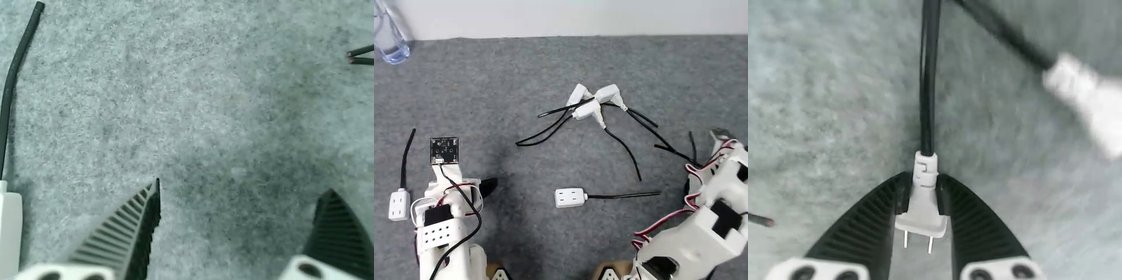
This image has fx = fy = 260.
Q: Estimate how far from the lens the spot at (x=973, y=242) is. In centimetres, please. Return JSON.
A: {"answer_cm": 8.8}
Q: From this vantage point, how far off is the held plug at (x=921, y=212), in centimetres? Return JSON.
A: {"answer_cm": 12.2}
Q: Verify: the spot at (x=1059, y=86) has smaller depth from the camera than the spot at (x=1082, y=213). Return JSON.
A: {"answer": true}
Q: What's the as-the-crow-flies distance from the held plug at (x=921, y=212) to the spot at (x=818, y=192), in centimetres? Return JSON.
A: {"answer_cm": 5.6}
